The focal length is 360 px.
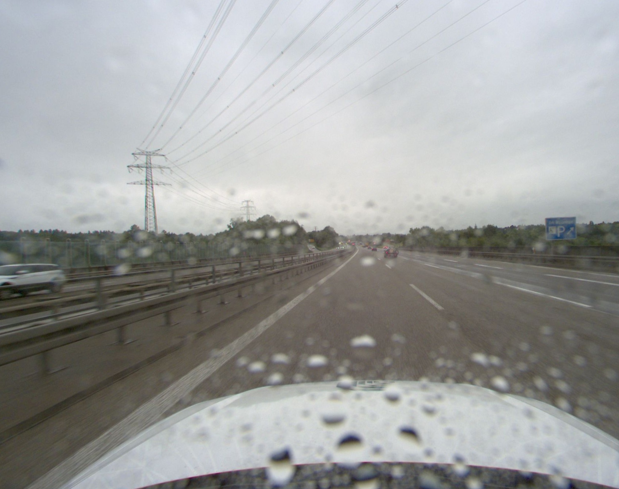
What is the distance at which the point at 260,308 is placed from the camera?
982 centimetres

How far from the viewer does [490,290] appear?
11599 millimetres

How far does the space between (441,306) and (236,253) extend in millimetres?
66728

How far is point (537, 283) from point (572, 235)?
55.0 feet

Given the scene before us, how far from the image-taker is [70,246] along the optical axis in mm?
34027

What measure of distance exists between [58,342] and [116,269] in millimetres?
38406

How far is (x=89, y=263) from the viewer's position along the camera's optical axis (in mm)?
36347

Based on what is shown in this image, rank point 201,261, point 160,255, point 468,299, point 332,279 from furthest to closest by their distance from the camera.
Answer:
point 201,261
point 160,255
point 332,279
point 468,299

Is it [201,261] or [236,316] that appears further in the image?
[201,261]

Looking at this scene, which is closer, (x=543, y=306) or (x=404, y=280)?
(x=543, y=306)

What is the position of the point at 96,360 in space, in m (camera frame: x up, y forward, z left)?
(-1.57, 5.38, 2.85)

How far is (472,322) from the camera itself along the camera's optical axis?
22.4 ft

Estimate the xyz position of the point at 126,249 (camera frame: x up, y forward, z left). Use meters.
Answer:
(-0.52, 41.77, 19.17)

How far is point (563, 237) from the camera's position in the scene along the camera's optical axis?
2536cm

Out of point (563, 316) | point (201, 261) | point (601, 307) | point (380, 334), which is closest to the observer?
point (380, 334)

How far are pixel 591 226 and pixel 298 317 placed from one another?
27.5 meters

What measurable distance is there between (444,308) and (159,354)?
6352mm

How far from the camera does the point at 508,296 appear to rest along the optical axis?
10.1m

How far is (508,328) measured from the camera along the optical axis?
6.30m

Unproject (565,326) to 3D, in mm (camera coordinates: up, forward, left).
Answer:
(-1546, 6131, -4855)

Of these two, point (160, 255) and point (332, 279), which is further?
point (160, 255)

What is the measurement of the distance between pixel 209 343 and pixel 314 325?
2.09 m

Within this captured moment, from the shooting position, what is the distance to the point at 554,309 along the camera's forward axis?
7.82 metres
